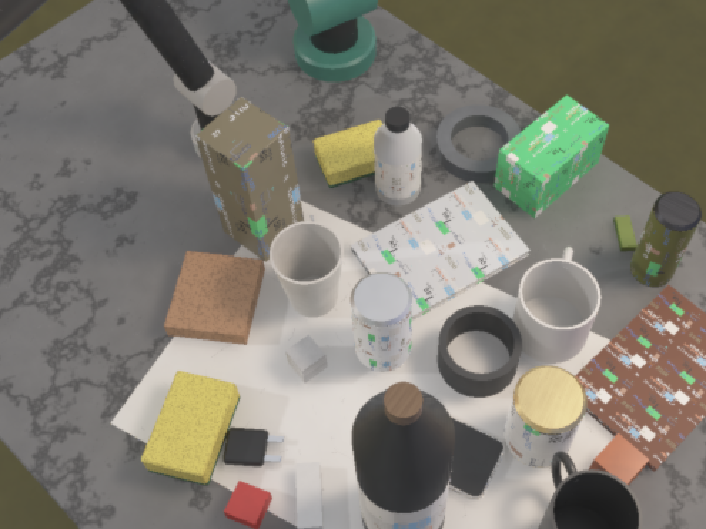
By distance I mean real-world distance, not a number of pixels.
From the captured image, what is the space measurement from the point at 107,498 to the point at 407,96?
650 millimetres

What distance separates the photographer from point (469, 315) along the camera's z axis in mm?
1052

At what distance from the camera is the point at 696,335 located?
1.059 metres

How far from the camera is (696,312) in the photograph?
1.074 metres

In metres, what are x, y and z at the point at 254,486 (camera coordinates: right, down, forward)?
(-0.103, 0.234, 0.982)

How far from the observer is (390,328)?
971mm

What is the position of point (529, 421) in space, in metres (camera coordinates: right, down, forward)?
(0.176, 0.156, 0.913)

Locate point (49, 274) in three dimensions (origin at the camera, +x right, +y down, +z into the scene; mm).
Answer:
(-373, 12, 1158)

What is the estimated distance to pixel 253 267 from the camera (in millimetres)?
1119

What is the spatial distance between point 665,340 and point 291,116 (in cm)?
57.5

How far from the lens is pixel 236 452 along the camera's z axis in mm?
1011

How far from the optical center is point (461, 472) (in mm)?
993

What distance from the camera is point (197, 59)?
42.51 inches

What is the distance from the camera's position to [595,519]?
964 millimetres
